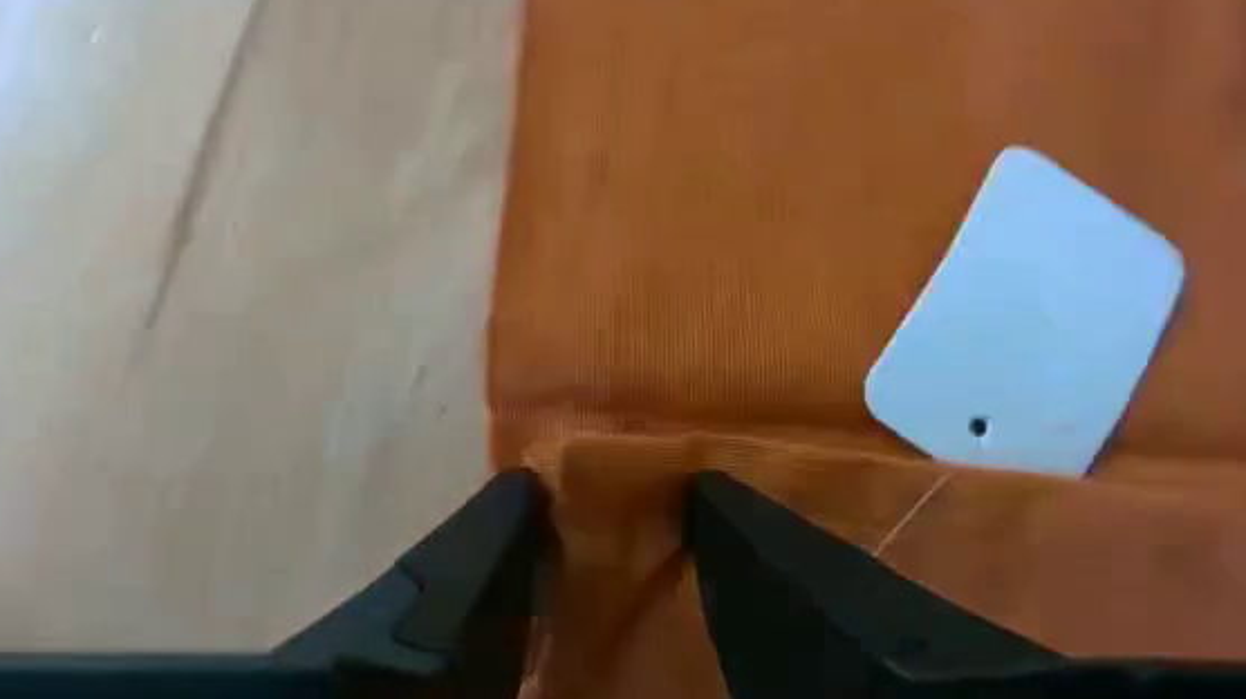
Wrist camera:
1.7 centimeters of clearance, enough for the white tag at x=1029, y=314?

No.

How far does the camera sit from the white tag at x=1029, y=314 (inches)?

Estimated at 4.6 inches.

